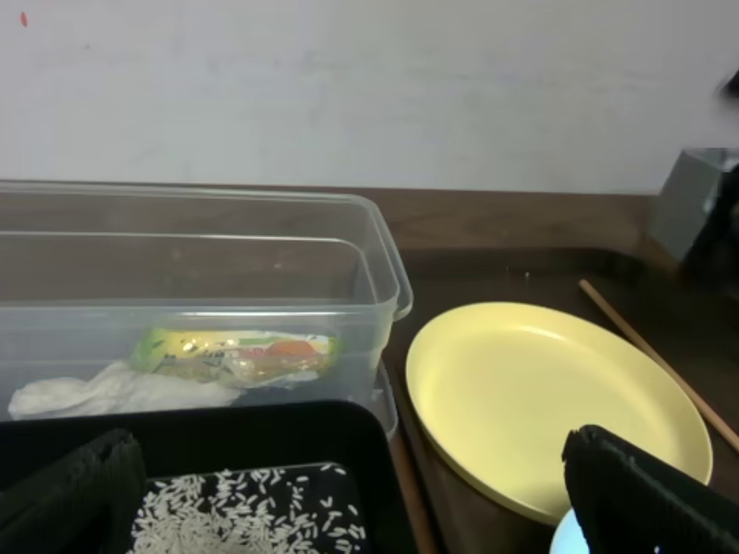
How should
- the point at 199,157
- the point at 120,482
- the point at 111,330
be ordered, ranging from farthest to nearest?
the point at 199,157 → the point at 111,330 → the point at 120,482

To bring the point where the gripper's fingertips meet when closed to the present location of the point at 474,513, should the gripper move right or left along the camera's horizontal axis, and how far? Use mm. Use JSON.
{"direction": "right", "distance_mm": 59}

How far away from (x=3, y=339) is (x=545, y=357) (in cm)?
33.4

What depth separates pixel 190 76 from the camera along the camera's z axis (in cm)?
50.9

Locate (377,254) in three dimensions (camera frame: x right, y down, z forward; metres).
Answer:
(0.005, -0.013, 0.292)

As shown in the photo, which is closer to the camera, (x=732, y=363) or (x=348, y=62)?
(x=732, y=363)

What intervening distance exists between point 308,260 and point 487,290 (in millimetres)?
172

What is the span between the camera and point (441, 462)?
0.285 m

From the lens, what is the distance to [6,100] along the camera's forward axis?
0.488 m

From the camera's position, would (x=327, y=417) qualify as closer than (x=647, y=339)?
Yes

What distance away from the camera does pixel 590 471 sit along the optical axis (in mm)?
87

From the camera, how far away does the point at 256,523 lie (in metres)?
0.240

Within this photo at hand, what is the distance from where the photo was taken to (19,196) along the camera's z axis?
0.978ft

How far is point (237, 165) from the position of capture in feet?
1.862

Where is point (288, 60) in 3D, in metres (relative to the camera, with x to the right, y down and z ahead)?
(-0.085, -0.226, 0.518)

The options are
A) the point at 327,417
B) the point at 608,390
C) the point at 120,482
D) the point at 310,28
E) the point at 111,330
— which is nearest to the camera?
the point at 120,482

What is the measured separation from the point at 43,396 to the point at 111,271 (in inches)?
4.19

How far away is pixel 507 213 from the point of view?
59.6cm

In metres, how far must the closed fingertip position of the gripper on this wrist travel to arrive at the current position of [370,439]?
0.170

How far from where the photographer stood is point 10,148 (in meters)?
0.512

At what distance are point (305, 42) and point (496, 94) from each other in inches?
8.83

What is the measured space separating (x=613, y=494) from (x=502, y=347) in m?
0.303

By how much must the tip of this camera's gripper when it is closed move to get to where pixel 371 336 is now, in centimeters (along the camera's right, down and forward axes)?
(0.5, -0.4, 15.9)

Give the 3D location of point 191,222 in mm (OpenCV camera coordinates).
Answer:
(-118, -36, 328)

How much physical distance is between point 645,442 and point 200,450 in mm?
265

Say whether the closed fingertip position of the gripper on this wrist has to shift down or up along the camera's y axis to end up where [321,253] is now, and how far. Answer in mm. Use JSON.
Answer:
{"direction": "up", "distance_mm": 51}

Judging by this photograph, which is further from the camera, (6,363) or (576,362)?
(576,362)
